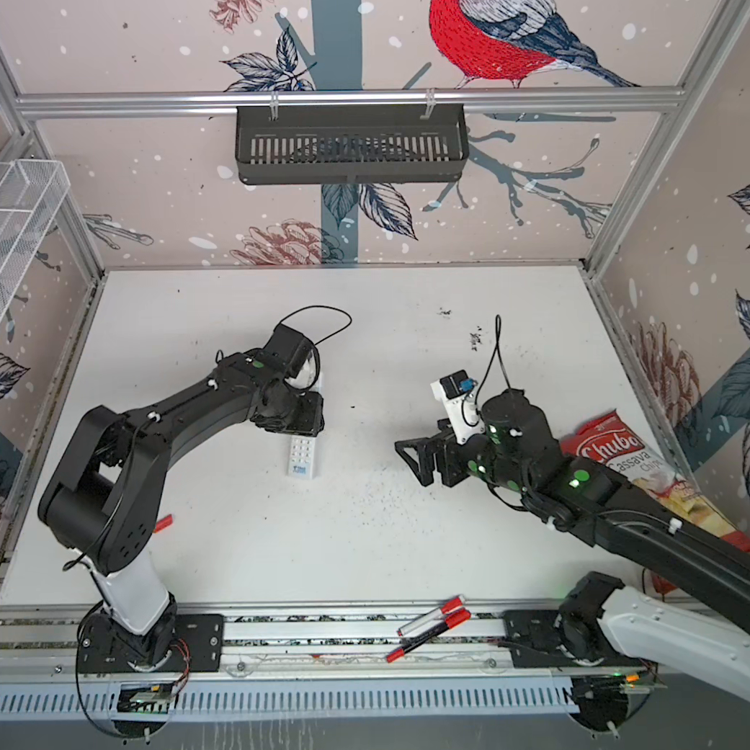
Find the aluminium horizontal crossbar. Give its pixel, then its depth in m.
(421, 101), 0.944 m
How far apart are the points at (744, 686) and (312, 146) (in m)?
1.019
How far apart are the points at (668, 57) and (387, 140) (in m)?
0.508
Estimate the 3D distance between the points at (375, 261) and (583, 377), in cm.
52.3
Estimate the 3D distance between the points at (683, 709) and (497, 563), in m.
0.277
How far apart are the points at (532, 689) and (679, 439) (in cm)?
55.6
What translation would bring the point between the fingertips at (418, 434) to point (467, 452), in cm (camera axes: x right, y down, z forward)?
4.4, -0.2, -10.8
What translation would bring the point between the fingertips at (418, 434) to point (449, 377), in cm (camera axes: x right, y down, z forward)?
2.4, -10.0, -9.9
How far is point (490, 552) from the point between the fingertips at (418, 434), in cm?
22.9
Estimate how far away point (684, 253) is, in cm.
95.7
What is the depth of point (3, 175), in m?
0.901
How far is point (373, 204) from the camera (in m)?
1.176
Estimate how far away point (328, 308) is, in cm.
78.7
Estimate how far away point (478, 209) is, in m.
1.185
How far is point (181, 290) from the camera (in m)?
1.229
